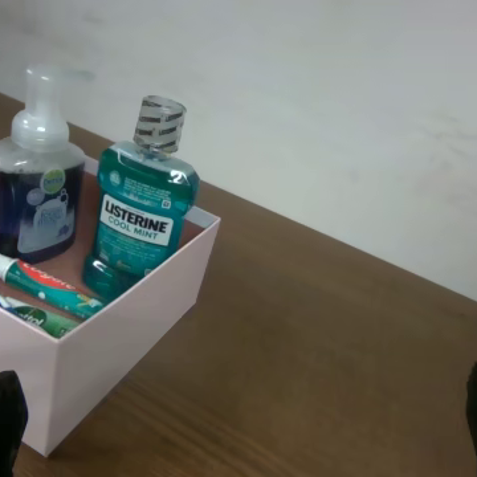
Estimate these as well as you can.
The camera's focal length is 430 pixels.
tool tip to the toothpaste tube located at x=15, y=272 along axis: 22.9 cm
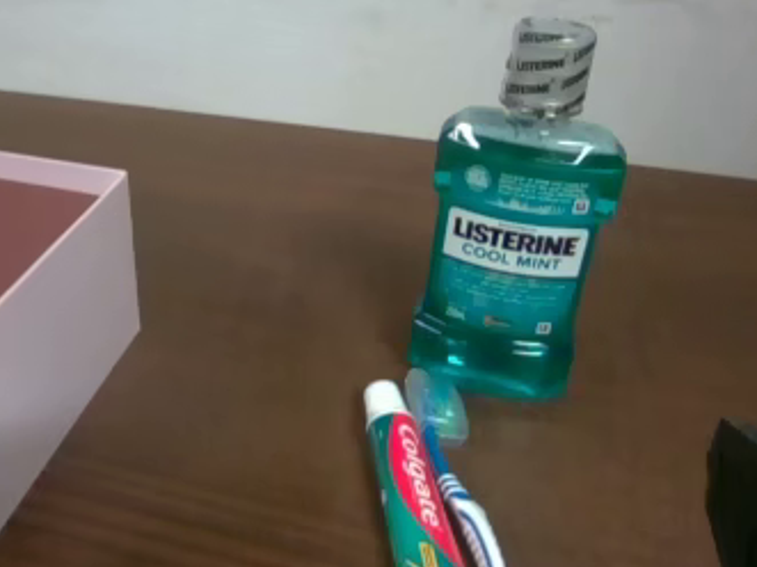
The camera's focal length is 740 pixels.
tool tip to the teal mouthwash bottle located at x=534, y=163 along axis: 20.5 cm
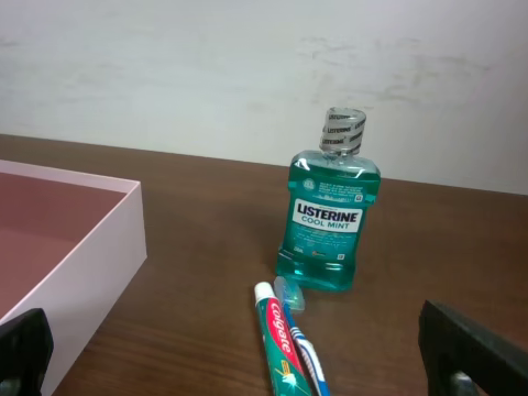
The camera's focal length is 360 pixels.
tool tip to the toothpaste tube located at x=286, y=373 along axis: 10.8 cm
